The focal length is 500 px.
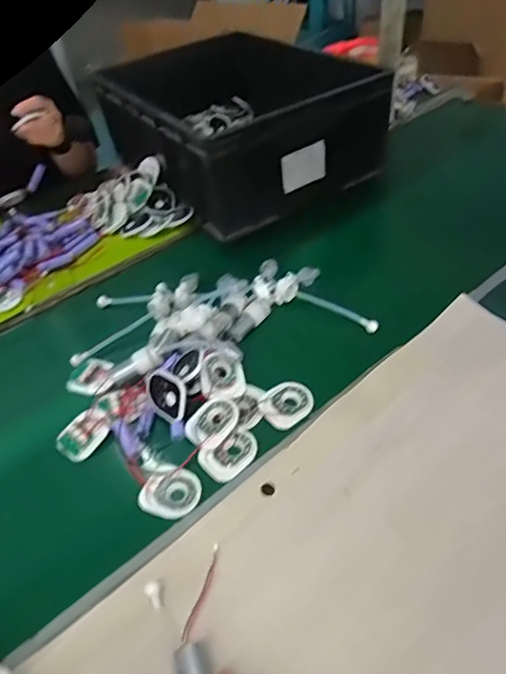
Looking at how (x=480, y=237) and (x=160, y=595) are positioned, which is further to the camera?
(x=480, y=237)

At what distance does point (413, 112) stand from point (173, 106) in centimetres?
55.2

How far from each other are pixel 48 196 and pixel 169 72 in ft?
1.270

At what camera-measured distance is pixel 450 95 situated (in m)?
1.160

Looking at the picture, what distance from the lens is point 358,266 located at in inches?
35.84

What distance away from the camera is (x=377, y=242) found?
0.919m

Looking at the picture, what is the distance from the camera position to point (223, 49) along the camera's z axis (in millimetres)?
1049

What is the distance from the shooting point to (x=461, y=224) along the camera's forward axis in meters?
1.262

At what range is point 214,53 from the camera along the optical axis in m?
1.063

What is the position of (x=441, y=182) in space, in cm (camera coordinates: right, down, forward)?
(47.0, -38.5, 124.0)

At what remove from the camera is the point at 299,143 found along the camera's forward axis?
77.1 cm

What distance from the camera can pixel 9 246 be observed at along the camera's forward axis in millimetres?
815

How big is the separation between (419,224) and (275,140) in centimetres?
73.6

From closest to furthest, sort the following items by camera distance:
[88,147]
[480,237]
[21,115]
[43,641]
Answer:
[43,641] → [21,115] → [88,147] → [480,237]

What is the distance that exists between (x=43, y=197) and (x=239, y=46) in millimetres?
516

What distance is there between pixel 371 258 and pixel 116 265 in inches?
17.65

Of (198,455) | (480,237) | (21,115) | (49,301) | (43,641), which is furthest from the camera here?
(480,237)

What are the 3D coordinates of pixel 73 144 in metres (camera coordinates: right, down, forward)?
(-0.373, -0.400, 1.036)

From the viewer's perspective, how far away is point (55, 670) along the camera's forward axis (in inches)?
14.66

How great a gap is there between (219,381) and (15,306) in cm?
36.6

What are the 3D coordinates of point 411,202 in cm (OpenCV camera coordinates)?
(42.5, -36.3, 133.9)

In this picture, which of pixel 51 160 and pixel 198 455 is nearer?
pixel 198 455
